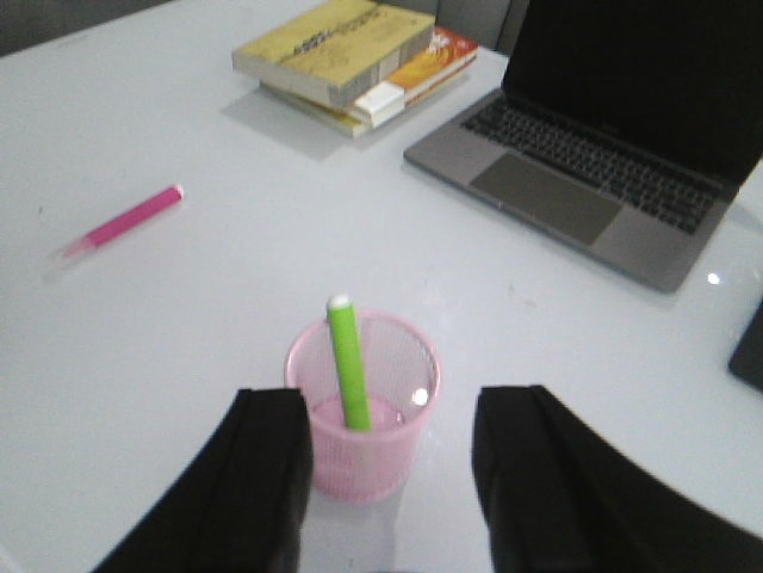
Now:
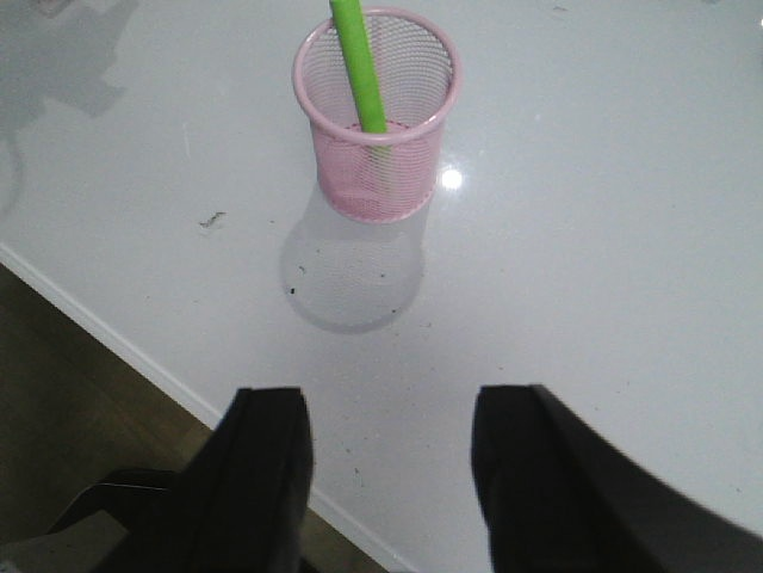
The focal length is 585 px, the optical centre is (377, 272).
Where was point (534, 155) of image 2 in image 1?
hidden
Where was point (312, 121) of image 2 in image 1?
hidden
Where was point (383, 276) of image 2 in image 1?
[351, 565]
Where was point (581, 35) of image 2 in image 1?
[548, 326]
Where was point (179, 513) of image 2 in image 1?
on the gripper
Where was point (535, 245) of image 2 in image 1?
hidden
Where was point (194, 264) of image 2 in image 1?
hidden
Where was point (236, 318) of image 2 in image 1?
out of view
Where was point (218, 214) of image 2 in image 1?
hidden
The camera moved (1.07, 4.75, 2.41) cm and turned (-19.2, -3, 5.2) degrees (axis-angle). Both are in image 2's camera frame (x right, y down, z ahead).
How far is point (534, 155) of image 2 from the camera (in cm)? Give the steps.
In image 1: hidden, so can't triangulate
Estimated depth ≈ 41.1 cm
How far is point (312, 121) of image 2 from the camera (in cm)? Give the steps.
In image 1: hidden, so can't triangulate
Estimated depth ≈ 31.1 cm
